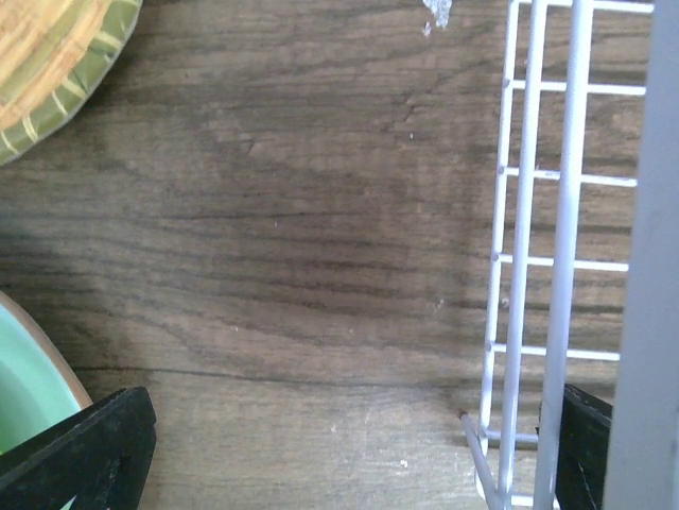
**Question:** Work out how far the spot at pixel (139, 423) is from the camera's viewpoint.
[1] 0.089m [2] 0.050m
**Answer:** 1

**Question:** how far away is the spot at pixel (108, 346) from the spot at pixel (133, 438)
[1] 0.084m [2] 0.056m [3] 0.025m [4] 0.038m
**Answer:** 1

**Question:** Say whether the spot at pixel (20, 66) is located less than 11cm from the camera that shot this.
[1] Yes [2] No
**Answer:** 2

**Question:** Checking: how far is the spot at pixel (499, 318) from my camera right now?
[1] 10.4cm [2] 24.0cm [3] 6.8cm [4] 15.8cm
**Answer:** 4

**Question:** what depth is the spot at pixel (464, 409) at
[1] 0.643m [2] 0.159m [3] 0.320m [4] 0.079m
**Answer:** 2

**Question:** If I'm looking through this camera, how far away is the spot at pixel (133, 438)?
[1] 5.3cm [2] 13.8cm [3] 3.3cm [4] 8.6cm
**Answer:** 4

